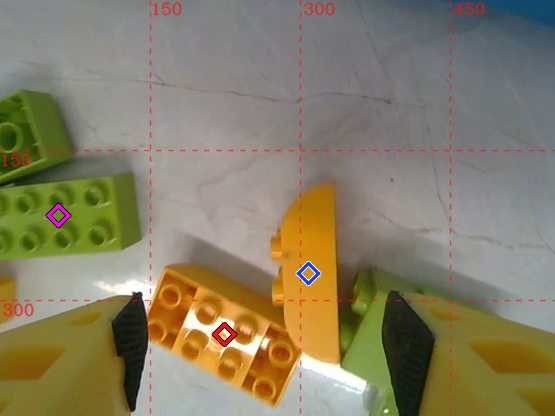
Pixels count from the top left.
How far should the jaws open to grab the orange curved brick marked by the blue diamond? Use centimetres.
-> 2.1 cm
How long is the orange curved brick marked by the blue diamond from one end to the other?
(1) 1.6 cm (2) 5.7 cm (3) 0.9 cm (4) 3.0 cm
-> 2
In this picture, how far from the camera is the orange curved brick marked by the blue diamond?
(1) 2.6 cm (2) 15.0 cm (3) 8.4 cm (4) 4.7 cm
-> 2
